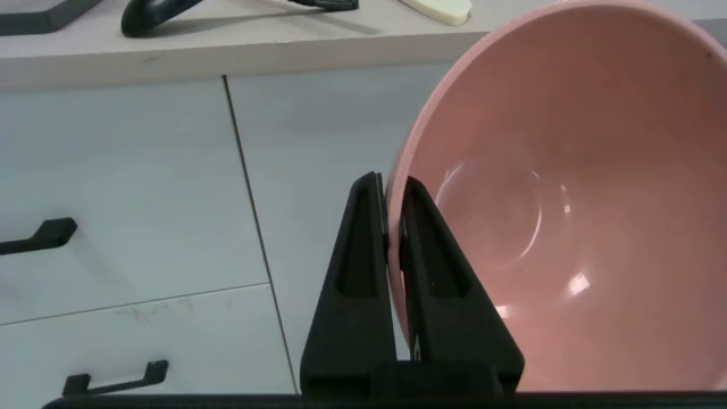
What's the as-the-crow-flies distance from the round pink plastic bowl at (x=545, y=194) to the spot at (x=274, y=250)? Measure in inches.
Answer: roughly 10.1 in
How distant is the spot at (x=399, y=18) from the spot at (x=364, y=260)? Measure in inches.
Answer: Best guess: 9.7 in.
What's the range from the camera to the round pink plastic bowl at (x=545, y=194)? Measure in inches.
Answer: The depth is 6.6 in.
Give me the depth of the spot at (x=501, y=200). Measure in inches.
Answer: Roughly 6.5 in from the viewpoint.
